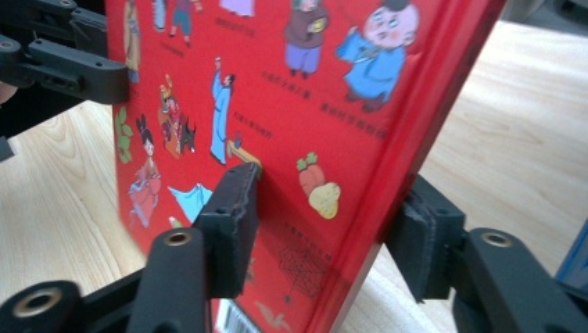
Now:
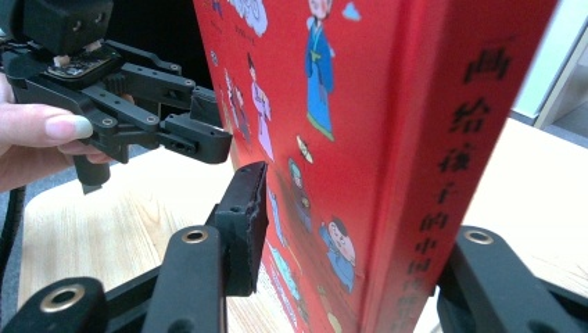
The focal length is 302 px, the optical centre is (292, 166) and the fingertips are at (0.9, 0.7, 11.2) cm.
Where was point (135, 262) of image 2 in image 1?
[59, 221]
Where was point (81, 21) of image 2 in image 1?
out of view
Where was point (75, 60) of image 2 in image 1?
out of view
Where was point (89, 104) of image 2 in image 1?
out of view
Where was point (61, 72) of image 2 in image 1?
out of view
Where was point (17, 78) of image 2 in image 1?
out of view
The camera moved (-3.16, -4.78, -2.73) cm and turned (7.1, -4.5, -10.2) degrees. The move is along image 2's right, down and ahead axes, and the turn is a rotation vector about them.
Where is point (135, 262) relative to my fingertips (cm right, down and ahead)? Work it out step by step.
In image 1: (59, 221)
Lens distortion: small
Corrected for the turn = (59, 221) rotated by (-7.1, 4.5, 10.2) degrees = (81, 217)
Disparity in x = 81 − 135 = -54 px
Pixels from centre = 81 − 292 = -211 px
Depth = (focal length × move right − pixels from centre × move ahead) / disparity = (302 × (-3.16) − (-211) × (-2.73)) / (-54) = (-954.32 − 576.03) / (-54) = -1530.35 / (-54) = 28.3 cm
Right of the camera ≈ -14.9 cm
Down from the camera ≈ 9.1 cm
From the fingertips = (right, down, depth) − fingertips = (-14.9, 9.1, 28.3) − (0.9, 0.7, 11.2) = (-15.8, 8.4, 17.1) cm
Would closing now pinch that exact spot? no
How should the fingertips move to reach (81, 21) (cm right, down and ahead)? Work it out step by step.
In image 1: out of view, so can't triangulate
Depth by eye ≈ 18.2 cm
Right of the camera ≈ -12.9 cm
Down from the camera ≈ -8.8 cm
From the fingertips = (right, down, depth) − fingertips = (-12.9, -8.8, 18.2) − (0.9, 0.7, 11.2) = (-13.8, -9.5, 7.0) cm
Would closing now pinch that exact spot? no
